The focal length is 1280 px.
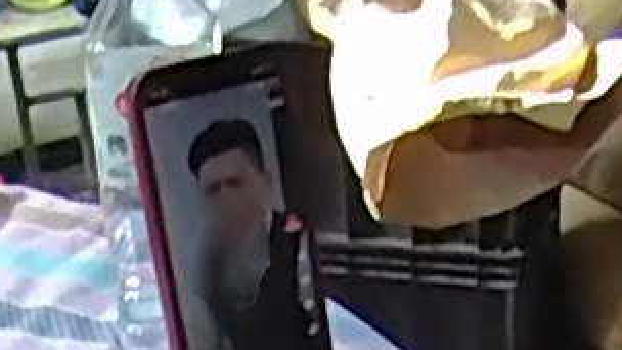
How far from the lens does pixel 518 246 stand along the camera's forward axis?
1.913 meters

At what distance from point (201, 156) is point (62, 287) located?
0.625 ft

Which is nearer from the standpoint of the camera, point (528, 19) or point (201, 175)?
point (201, 175)

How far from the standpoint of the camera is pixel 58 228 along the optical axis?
777mm

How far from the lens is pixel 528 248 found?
6.388 feet

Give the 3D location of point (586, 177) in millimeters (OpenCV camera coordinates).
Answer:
(518, 5, 2453)

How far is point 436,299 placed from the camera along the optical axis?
76.92 inches

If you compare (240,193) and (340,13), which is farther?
(340,13)

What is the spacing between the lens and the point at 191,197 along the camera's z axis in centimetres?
54.7

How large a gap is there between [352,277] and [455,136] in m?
0.430

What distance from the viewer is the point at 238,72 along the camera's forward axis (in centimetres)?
55.1

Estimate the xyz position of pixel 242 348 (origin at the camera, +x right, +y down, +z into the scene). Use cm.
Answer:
(-3.0, 7.7, 56.6)

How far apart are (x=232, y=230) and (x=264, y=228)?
0.049ft

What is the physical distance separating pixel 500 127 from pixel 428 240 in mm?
311

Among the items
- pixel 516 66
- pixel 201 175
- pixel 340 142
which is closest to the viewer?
pixel 201 175

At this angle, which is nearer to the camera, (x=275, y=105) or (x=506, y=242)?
(x=275, y=105)

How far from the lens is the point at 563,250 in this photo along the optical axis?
2.047 metres

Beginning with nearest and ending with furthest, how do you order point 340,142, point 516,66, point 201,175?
point 201,175
point 516,66
point 340,142

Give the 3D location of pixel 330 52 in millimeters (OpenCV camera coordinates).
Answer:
(27, -175, 1836)

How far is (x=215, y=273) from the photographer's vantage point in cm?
55.9

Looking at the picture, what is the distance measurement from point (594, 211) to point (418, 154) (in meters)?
0.966

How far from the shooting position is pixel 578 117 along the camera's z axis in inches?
64.03

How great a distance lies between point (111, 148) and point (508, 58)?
1.152 meters
